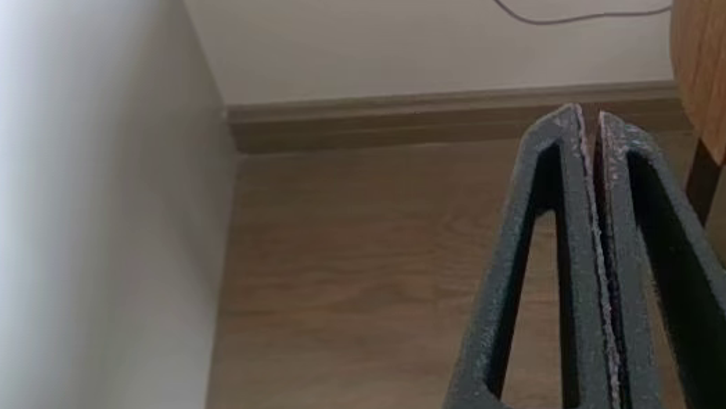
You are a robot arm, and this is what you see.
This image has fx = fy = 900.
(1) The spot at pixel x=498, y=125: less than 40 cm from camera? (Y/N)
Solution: N
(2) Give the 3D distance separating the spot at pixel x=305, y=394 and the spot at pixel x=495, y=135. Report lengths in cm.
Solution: That's roughly 35.8 cm.
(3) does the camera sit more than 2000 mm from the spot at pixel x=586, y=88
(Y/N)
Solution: N
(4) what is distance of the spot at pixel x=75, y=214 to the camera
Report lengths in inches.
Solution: I'd say 25.9 in.
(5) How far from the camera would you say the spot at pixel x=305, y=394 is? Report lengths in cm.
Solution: It's 89.7 cm away.
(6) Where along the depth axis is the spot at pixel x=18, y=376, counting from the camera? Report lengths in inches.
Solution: Maybe 22.7 in.
